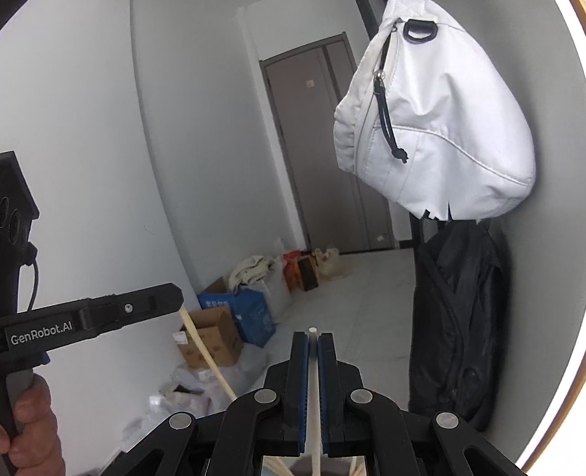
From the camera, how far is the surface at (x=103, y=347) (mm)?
883 millimetres
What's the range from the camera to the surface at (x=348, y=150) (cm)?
29.4 centimetres
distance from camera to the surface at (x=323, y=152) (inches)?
94.4 inches
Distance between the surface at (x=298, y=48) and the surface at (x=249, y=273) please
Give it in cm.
206.2 centimetres
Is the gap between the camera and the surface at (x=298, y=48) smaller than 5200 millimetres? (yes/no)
Yes
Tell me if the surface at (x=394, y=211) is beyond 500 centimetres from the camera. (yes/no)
No
